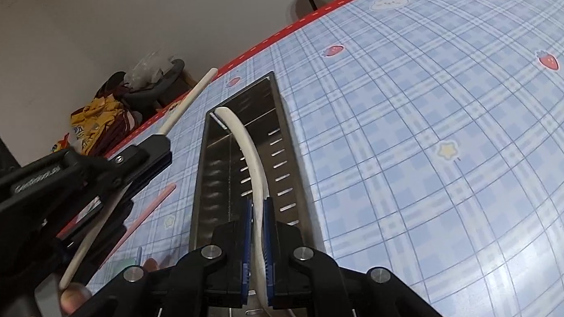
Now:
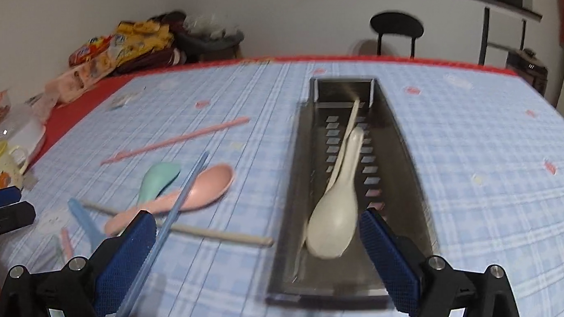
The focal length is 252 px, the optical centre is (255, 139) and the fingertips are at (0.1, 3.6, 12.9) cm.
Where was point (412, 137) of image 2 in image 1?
[339, 125]
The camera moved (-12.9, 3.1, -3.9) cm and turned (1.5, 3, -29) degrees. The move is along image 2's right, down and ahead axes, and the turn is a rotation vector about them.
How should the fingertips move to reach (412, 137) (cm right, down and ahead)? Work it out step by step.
Same point in image 1: (339, 125)
Lens distortion: too large to triangulate
Depth by eye ≈ 26.1 cm
Right of the camera ≈ 18.9 cm
Down from the camera ≈ -0.1 cm
From the fingertips = (right, down, depth) - fingertips = (18.9, -0.1, 26.1) - (0.1, 3.6, 12.9) = (18.8, -3.7, 13.2) cm
Would the fingertips close on that exact spot? no
